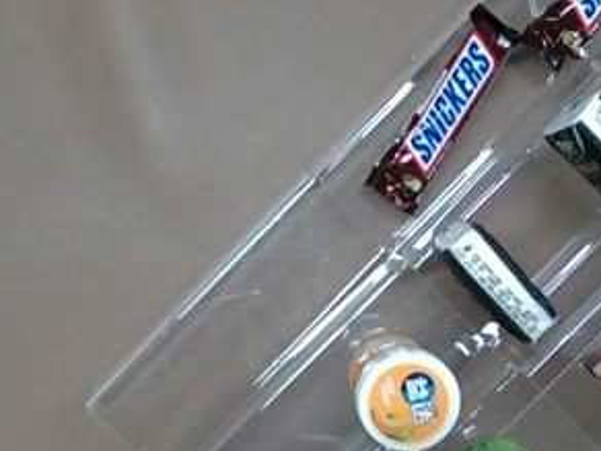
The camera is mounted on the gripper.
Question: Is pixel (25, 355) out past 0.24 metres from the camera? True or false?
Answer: True

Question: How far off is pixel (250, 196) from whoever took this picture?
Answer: 0.580 metres

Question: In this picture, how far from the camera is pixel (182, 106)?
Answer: 0.581 metres

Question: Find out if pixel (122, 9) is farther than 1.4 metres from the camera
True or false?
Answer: False

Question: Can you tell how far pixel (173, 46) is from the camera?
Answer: 0.582 metres

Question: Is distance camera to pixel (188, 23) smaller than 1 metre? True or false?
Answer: True

